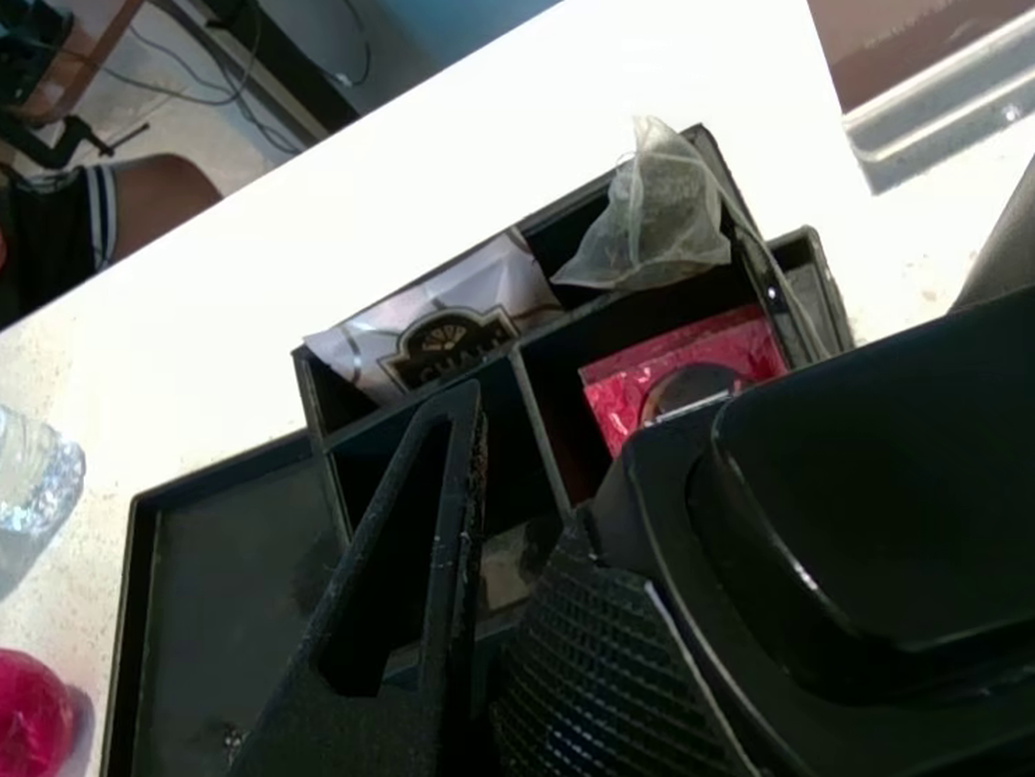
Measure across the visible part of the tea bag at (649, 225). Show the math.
Real size ≈ 4.1 cm
Edge pixels: (607, 203), (726, 265)
Size in the image = √((726 - 607)² + (265 - 203)²) = 134 px
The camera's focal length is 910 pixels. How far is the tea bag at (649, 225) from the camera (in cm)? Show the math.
Depth = focal length · real size / size in the image = 910 · 4.1 / 134 = 27.8 cm
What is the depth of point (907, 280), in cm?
34.3
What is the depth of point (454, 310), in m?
0.319
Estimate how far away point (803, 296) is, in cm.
35.3
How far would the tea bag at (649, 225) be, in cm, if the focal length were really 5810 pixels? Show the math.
Depth = focal length · real size / size in the image = 5810 · 4.1 / 134 = 177.8 cm
